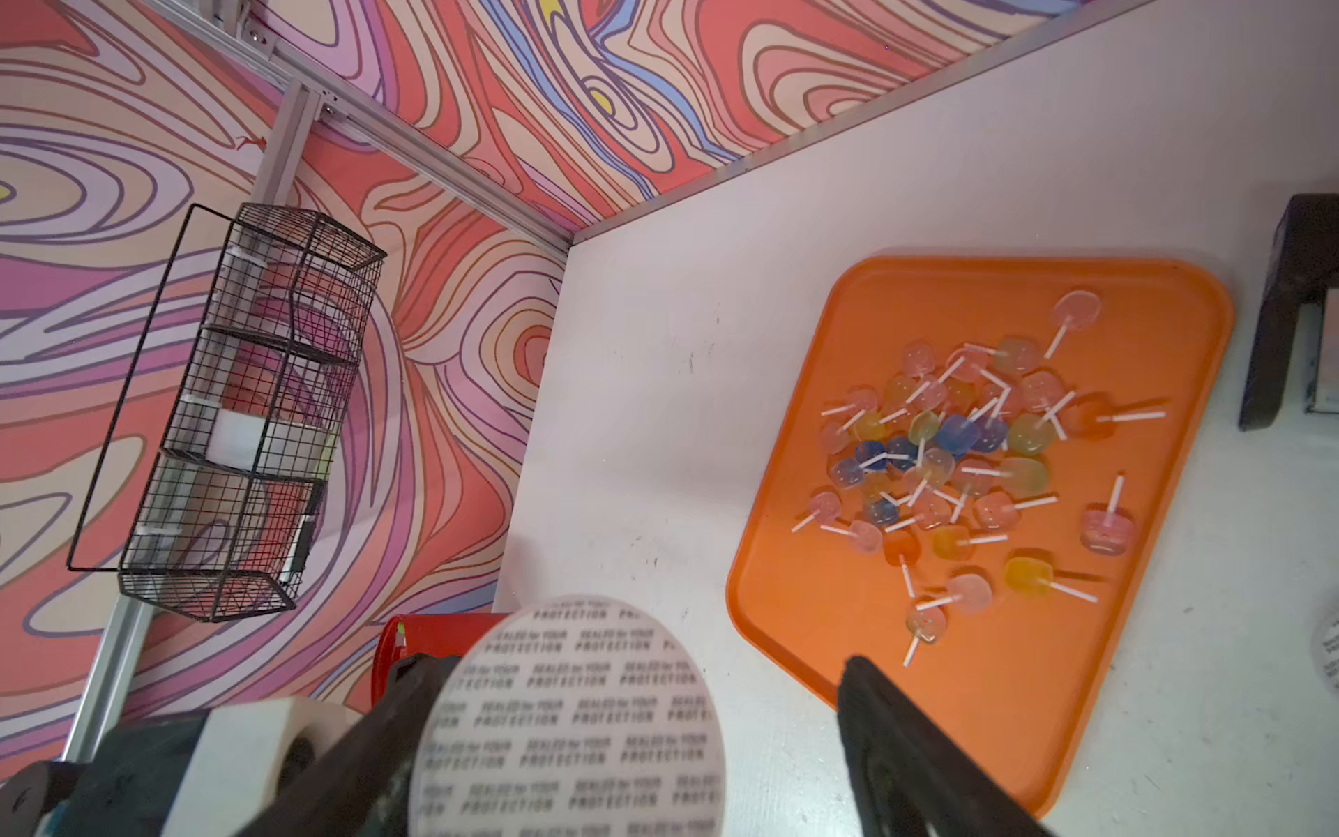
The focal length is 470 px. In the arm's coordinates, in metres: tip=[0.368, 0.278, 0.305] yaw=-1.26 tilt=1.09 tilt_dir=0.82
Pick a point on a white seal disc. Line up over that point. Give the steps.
White seal disc: at (573, 716)
Spot straight below the gripper: (649, 685)
Error right in the image ~ 0.000 m
Error up in the image ~ -0.004 m
Image right, in the arm's axes = (cos(yaw), sin(yaw)) = (cos(-1.26), sin(-1.26)) = (0.306, -0.952)
Image up, in the arm's axes = (-sin(yaw), cos(yaw)) = (0.952, 0.306)
Move = error right * image right + error up * image up = 0.000 * (0.306, -0.952) + (-0.004) * (0.952, 0.306) = (-0.004, -0.001) m
Goal = tip + move = (0.368, 0.278) + (-0.004, -0.001) = (0.364, 0.277) m
Length of the move = sqrt((-0.004)**2 + (-0.001)**2) = 0.004 m
Lined up to begin with (within 0.02 m)? 0.004 < 0.02, so yes
